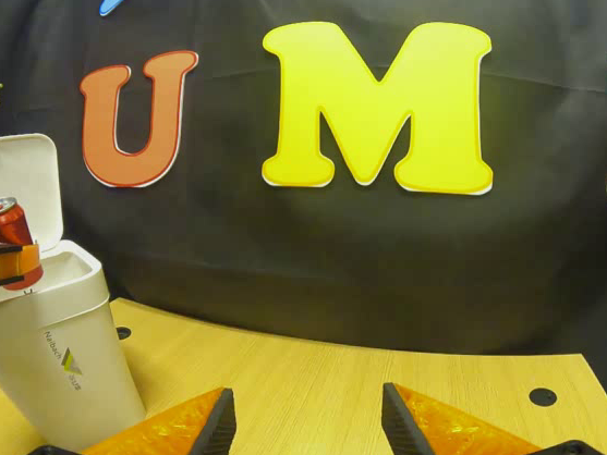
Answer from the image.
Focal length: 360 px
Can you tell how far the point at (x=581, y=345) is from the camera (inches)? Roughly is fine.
20 inches.
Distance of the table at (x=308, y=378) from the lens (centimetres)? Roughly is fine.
55 centimetres.
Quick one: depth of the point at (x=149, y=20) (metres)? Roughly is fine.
0.53 metres.
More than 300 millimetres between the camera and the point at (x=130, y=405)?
Yes.
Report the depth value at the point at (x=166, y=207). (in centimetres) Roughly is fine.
62 centimetres.
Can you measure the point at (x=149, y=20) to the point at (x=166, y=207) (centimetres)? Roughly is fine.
44 centimetres.
